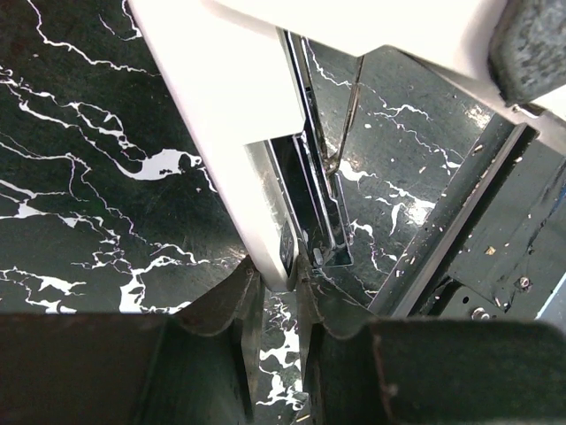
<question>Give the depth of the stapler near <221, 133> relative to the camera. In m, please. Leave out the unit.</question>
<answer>0.085</answer>
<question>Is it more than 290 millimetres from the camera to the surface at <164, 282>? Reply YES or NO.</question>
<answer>NO</answer>
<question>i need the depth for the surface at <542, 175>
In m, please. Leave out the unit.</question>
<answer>0.277</answer>
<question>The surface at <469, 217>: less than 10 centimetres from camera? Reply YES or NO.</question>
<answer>NO</answer>
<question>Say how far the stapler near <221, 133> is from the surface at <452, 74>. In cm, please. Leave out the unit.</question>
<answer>5.2</answer>
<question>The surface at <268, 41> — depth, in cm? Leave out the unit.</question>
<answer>7.1</answer>
